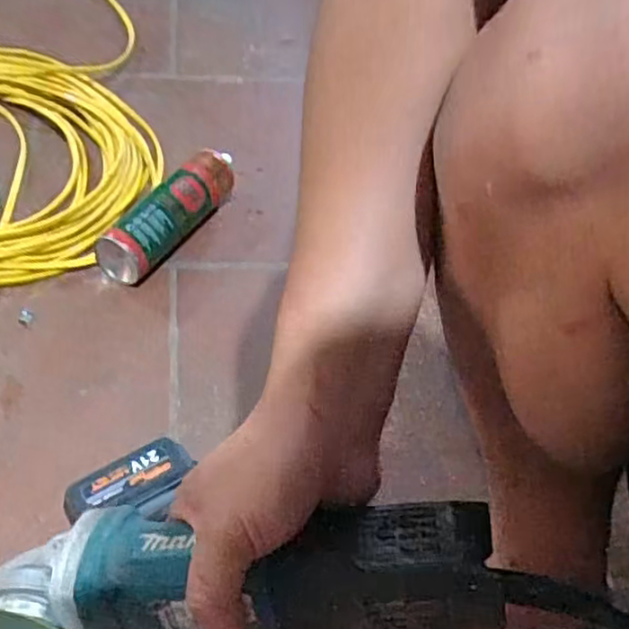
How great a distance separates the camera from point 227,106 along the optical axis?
40.71 inches

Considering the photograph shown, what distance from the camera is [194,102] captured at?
1022 millimetres

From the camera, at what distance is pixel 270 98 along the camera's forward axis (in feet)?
3.589

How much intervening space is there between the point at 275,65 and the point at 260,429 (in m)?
0.904

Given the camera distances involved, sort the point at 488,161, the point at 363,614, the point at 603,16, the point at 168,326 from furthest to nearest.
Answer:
the point at 168,326, the point at 363,614, the point at 488,161, the point at 603,16

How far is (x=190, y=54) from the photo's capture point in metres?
1.083

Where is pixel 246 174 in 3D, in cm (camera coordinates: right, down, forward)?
(-9.2, -17.9, 92.2)

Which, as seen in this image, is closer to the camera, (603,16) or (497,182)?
(603,16)

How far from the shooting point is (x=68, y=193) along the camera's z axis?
0.910 metres

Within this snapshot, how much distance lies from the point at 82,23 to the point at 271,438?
1092mm

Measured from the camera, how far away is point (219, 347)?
2.508 ft

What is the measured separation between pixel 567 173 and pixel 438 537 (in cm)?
16.4

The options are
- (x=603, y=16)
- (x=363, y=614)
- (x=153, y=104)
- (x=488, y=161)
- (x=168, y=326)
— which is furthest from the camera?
(x=153, y=104)

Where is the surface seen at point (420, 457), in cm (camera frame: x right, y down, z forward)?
(10.4, 14.4, 68.9)

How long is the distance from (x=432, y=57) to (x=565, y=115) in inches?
3.54

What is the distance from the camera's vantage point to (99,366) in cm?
71.7

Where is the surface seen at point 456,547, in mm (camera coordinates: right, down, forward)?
(64, 107, 311)

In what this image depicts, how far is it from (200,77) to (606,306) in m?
0.924

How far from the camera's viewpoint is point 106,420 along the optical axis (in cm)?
67.6

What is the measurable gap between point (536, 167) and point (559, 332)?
7.1 cm

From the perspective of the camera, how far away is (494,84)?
27.6 cm

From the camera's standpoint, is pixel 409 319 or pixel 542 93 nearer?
pixel 542 93
